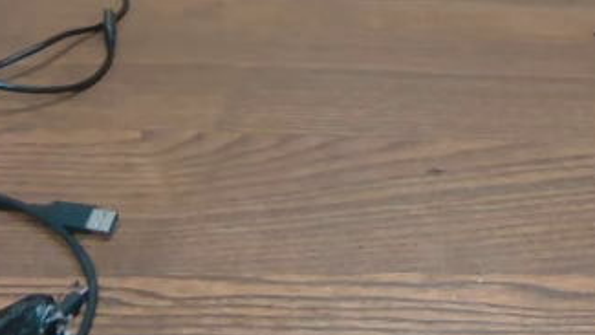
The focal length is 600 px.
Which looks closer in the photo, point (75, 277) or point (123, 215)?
point (75, 277)

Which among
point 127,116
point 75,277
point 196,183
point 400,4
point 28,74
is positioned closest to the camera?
point 75,277

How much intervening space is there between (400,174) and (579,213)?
114 mm

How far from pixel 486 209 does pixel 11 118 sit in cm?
31.4

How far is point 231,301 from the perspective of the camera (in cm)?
30.2

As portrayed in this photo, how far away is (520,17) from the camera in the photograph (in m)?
0.572

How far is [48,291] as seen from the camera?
305 mm

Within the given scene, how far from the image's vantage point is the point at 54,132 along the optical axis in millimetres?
402

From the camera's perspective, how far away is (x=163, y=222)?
0.342 meters

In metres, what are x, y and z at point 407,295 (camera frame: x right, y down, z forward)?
(0.057, 0.065, 0.306)

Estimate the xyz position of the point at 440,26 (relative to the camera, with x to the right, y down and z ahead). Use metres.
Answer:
(0.137, -0.134, 0.548)

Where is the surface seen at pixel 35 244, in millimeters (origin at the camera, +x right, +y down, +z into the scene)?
(-135, 39, 329)

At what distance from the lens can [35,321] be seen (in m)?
0.093

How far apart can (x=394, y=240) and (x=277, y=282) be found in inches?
2.80

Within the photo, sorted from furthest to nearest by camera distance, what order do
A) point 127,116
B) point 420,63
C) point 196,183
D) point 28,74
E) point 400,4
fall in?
point 400,4 > point 420,63 > point 28,74 > point 127,116 > point 196,183

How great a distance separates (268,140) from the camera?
0.403m

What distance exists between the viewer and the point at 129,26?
52.0cm

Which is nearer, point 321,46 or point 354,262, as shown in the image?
point 354,262

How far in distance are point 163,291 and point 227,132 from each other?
134 millimetres

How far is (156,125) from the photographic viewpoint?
411 mm

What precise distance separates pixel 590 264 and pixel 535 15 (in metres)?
0.339

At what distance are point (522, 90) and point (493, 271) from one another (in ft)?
0.660
